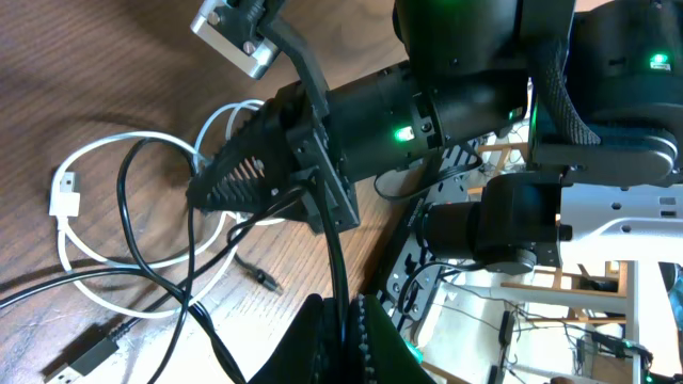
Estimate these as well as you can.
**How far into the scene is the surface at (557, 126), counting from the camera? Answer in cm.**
~14.9 centimetres

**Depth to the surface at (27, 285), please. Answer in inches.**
~7.4 inches

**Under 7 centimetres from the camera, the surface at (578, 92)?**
no

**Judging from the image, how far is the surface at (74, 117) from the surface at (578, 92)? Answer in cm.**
~27.7 centimetres

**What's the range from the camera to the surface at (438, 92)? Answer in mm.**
~167 millimetres

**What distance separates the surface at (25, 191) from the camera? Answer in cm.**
~19.3 centimetres

